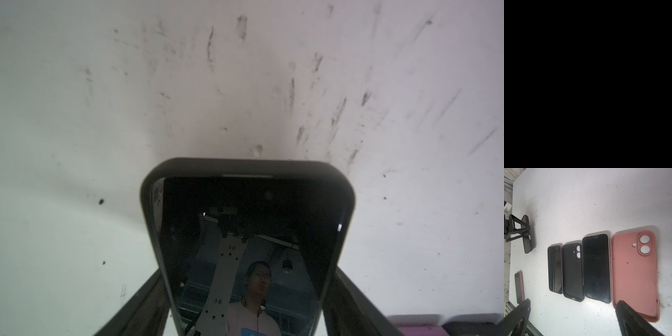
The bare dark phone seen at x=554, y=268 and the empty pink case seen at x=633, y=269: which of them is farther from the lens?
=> bare dark phone
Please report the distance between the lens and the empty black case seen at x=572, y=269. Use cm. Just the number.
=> 27.1
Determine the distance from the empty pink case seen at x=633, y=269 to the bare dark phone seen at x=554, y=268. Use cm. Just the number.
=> 22.5
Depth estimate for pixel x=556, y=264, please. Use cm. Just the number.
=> 30.1
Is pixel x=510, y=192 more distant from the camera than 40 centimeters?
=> yes
